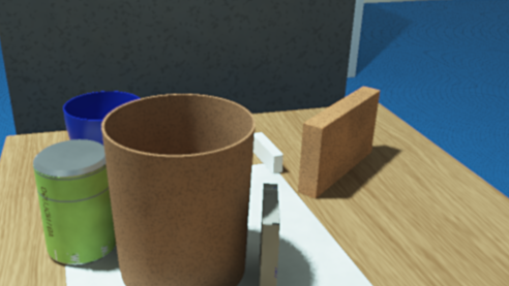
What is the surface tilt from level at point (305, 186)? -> 90 deg.
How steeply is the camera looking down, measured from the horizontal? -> 26 deg.
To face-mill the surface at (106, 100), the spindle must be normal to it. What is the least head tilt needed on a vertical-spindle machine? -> 88 deg.
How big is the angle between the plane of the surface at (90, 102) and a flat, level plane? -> 88 deg.
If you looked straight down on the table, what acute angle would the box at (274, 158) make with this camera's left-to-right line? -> 67 deg.
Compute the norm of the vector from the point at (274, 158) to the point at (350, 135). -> 4 in.
